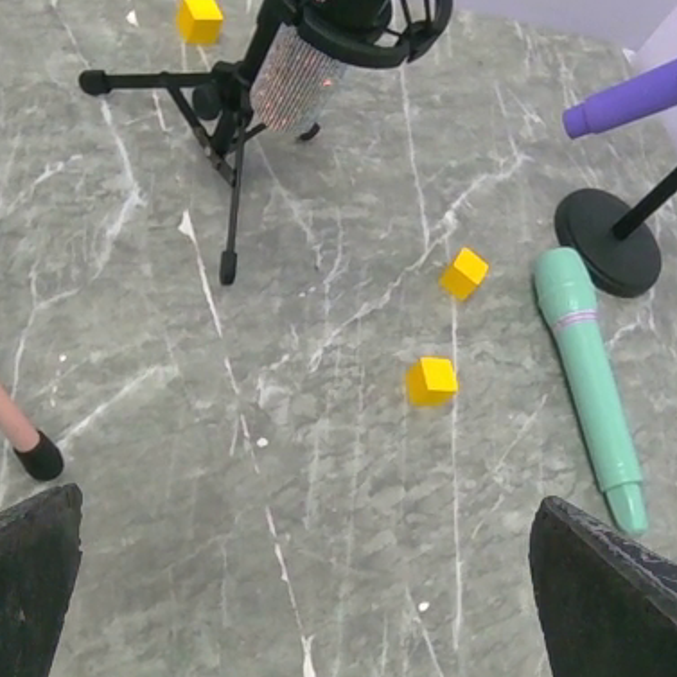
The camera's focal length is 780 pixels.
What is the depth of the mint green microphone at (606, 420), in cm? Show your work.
Actual size ≈ 23.4 cm
Endpoints: (551, 250), (643, 531)
Apparent size = sqrt((643 - 551)^2 + (531 - 250)^2) = 296 px
Depth = focal length * actual size / apparent size = 780 * 23.4 / 296 = 61.7 cm
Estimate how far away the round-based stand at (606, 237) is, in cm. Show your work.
Actual size ≈ 11.0 cm
Endpoints: (571, 195), (647, 287)
Apparent size = sqrt((647 - 571)^2 + (287 - 195)^2) = 119 px
Depth = focal length * actual size / apparent size = 780 * 11.0 / 119 = 72.1 cm
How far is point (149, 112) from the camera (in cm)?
56.1
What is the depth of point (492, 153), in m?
0.715
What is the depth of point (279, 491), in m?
0.474
